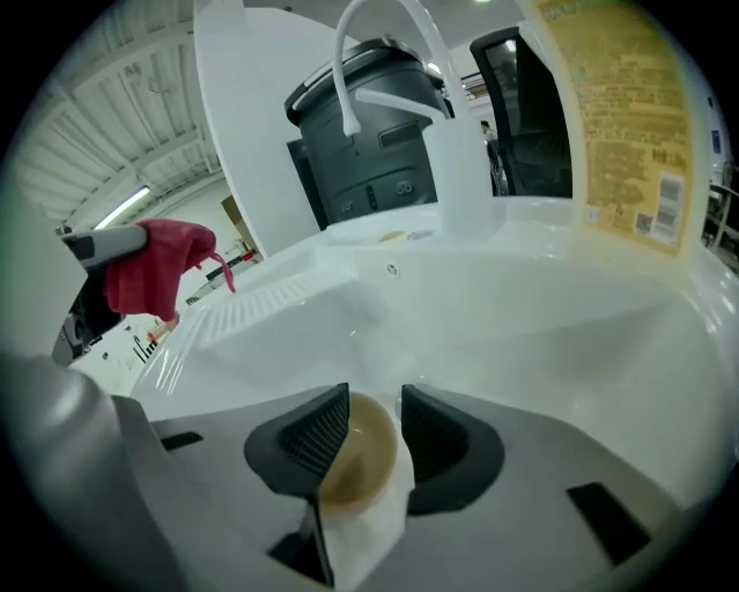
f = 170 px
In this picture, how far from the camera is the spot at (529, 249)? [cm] Looking through the camera, the spot at (529, 249) is about 10.9 centimetres away.
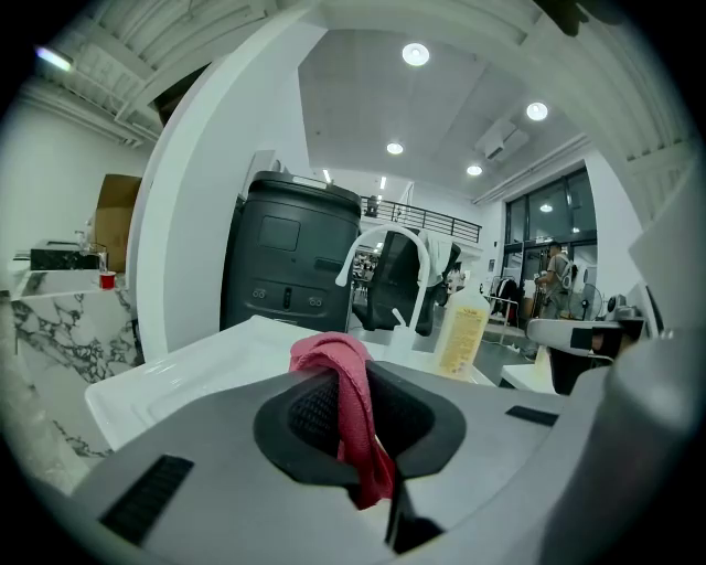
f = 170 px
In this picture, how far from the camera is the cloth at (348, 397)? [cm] Looking through the camera, the cloth at (348, 397) is about 8.8 centimetres away.
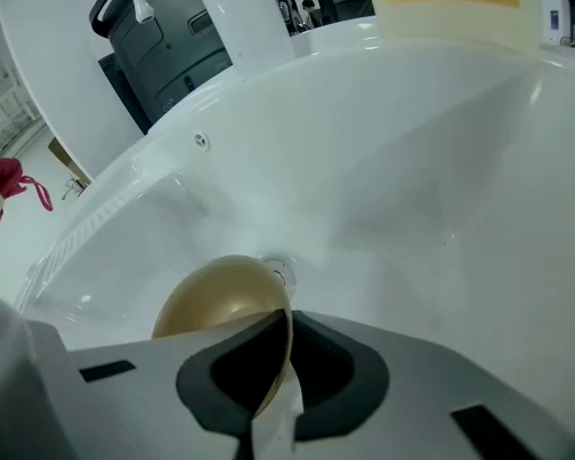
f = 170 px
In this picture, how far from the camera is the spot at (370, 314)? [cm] Looking through the camera, the spot at (370, 314) is about 15.9 centimetres away.
